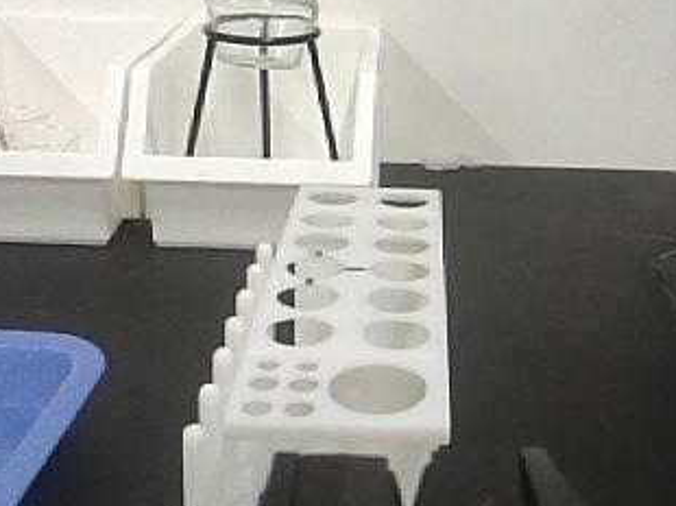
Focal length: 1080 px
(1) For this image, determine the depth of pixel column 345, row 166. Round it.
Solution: roughly 67 cm
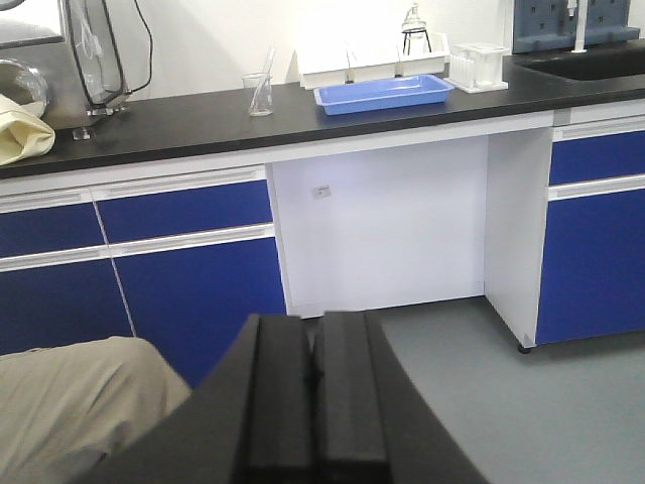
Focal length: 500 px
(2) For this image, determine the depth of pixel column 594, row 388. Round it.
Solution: roughly 133 cm
